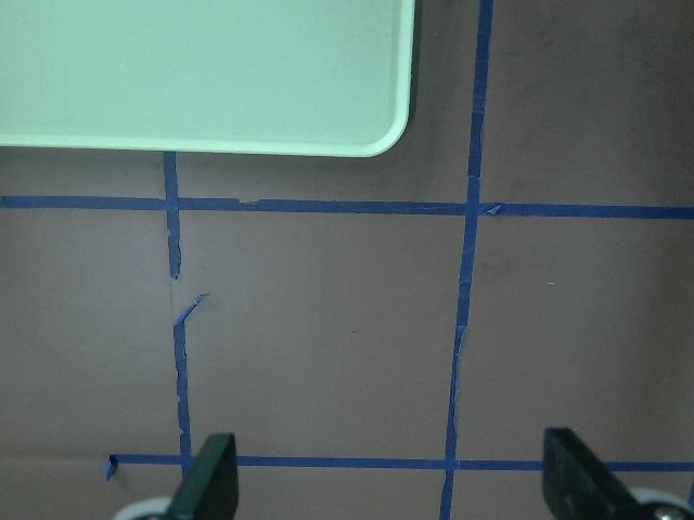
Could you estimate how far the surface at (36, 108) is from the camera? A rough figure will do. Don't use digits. Three hundred eighty-eight millimetres
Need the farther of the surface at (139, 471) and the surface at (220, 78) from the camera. The surface at (139, 471)
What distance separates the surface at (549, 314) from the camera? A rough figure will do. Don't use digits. Four hundred thirty-five millimetres
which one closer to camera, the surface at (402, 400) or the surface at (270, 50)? The surface at (270, 50)
